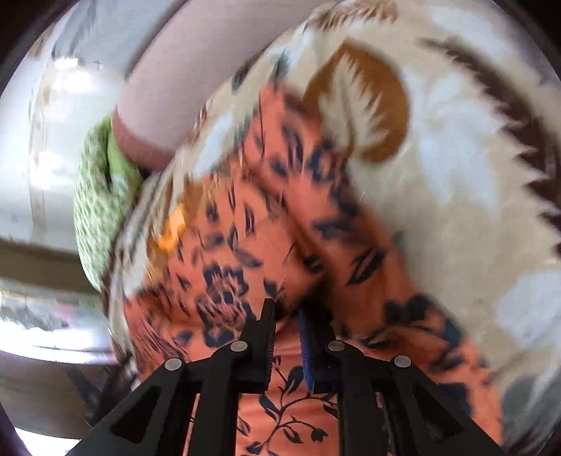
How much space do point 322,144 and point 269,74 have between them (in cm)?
17.3

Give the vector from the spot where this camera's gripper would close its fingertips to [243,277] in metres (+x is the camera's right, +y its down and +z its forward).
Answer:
(-0.029, -0.015, 0.016)

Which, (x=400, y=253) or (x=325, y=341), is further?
(x=400, y=253)

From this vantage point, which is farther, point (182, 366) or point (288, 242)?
point (288, 242)

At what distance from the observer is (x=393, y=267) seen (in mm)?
96

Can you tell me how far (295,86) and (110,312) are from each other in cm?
70.0

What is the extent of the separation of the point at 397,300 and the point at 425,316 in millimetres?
17

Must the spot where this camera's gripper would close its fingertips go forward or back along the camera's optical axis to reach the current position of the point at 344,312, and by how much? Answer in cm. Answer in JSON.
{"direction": "back", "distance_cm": 2.3}

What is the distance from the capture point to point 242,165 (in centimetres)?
18.6

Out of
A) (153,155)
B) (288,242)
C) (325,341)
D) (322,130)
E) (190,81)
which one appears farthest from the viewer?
(153,155)

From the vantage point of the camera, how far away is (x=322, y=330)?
89mm

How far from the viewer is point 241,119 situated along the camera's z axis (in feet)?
0.726

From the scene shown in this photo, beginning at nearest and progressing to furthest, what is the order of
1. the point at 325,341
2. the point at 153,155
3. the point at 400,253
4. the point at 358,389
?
the point at 358,389
the point at 325,341
the point at 400,253
the point at 153,155

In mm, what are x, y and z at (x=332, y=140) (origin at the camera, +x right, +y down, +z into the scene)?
(35, -78, 142)

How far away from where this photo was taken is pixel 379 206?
4.54 inches

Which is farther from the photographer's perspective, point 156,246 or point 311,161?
point 156,246

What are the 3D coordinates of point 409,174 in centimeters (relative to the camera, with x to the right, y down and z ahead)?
(7.3, -4.2, 10.5)

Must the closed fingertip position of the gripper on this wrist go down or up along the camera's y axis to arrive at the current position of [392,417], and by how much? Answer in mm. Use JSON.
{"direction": "down", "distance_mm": 21}

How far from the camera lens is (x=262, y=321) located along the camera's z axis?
0.095 meters

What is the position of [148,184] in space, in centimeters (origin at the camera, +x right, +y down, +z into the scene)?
(-33.0, -15.2, 43.3)

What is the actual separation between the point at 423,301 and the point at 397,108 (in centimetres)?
12.5

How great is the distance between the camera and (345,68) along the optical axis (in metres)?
0.138

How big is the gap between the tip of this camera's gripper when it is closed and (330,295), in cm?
3.0

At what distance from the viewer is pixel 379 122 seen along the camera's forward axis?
0.392ft

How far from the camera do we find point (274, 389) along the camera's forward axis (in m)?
0.122

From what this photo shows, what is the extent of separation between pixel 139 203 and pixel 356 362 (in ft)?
1.774

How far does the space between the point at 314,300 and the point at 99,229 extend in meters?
0.565
